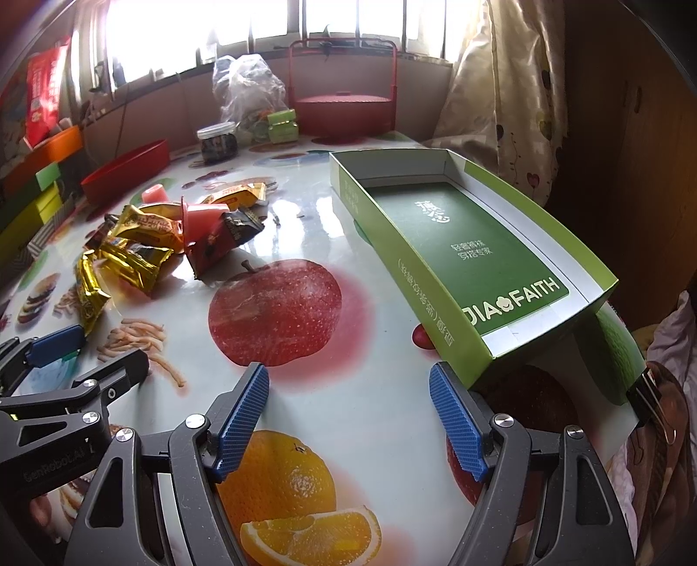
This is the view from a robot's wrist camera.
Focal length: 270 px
- How far is point <233, 412> away from point <577, 270> (mm)? Roughly is fine. Digits only.
= 242
- How much farther from the camera is point <339, 253> than point <225, 497> (mm)? Roughly is fine. Digits only.
= 108
- In the actual world, point <225, 497> is how far from point <383, 203> (mm)? Roughly is fine. Digits only.
= 246
- Estimate depth: point <499, 285>. [mm] Roughly is fine. Digits only.
= 162
- what is distance of point <233, 412> to the camera
[mm] Roughly is fine. Digits only.
= 79
- Under 87 mm from the camera, point <577, 270>? Write 1 for yes and 0 for no.
= 0
- Relative to the camera, is point <383, 203> farther off than point <268, 281>? Write 1 for yes and 0 for no.
= 1
